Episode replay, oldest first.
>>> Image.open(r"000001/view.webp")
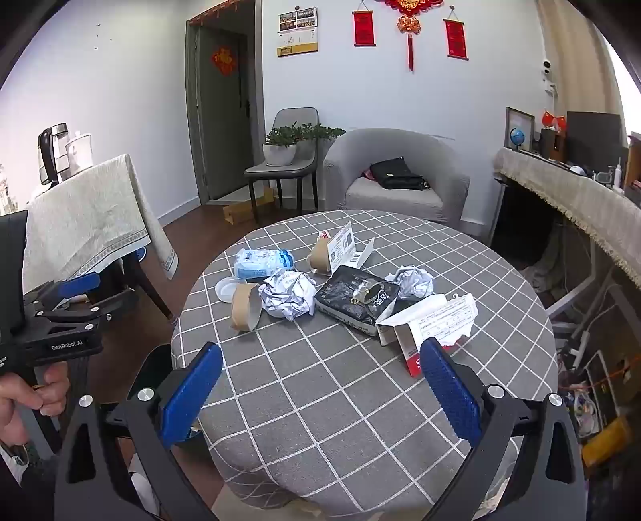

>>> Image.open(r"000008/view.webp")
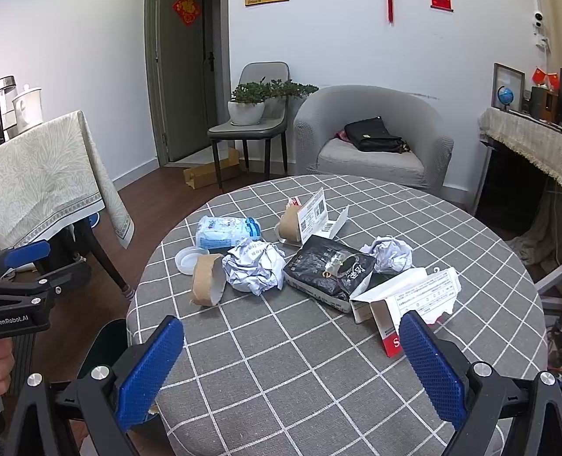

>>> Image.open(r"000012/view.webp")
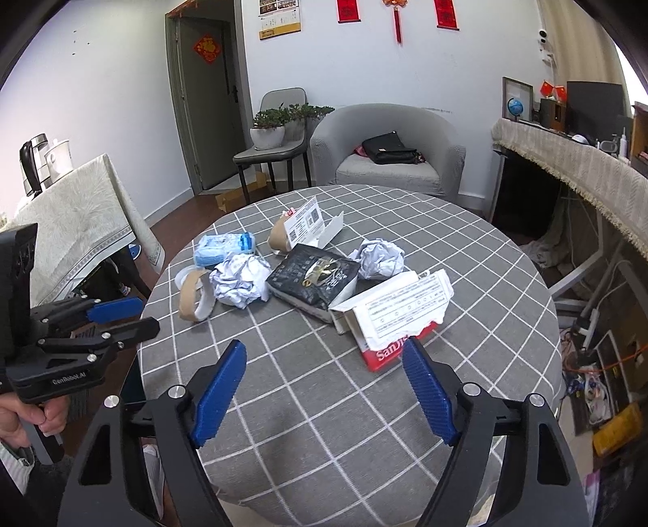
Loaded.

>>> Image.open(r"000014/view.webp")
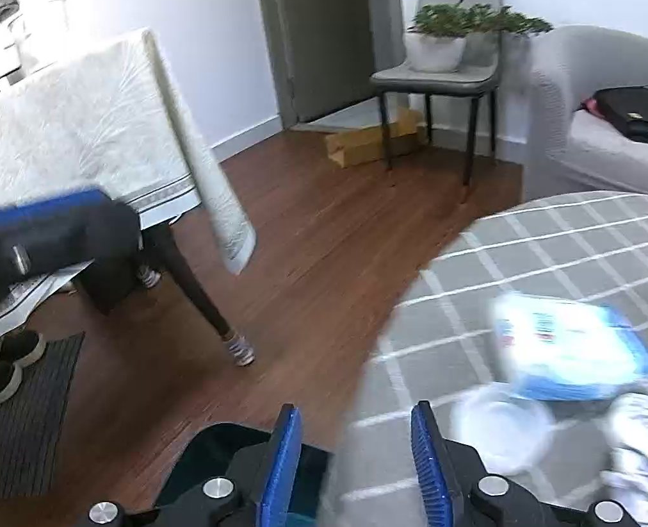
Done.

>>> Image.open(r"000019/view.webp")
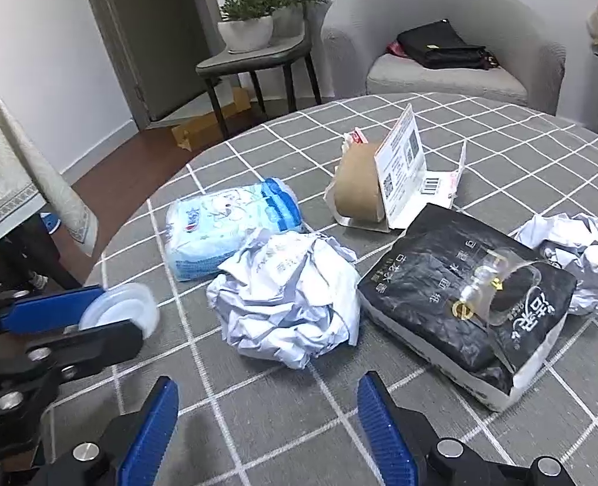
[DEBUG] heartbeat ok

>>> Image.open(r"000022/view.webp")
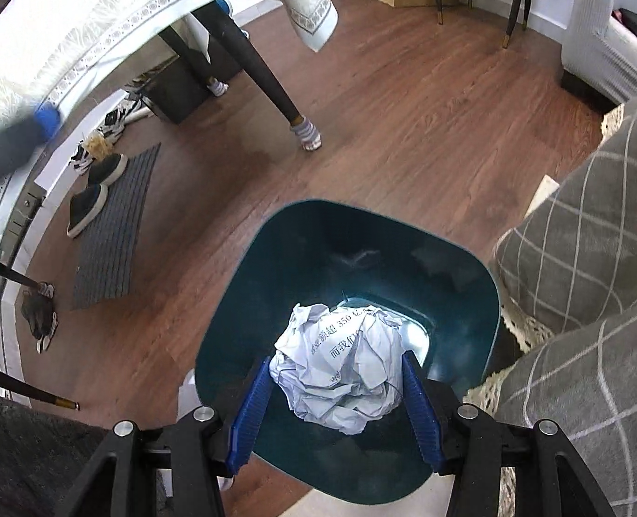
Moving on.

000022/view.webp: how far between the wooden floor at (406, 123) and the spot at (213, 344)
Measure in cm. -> Approximately 64.7 cm.
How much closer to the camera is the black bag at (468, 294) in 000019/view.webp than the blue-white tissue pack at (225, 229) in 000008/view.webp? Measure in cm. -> 18.3 cm.
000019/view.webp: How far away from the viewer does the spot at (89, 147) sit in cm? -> Approximately 189.1 cm.
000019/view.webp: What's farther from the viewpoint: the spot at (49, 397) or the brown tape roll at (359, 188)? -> The brown tape roll at (359, 188).
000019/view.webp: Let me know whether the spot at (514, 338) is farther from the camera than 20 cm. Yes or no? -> No.
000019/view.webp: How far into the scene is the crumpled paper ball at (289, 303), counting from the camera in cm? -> Approximately 12.1 cm.
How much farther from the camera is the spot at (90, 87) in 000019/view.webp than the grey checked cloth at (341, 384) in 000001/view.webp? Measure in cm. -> 161.2 cm.
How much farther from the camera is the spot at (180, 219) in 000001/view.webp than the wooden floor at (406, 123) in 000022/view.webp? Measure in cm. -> 138.5 cm.
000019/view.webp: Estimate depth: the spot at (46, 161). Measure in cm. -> Approximately 52.9 cm.
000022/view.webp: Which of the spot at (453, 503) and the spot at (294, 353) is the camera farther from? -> The spot at (294, 353).
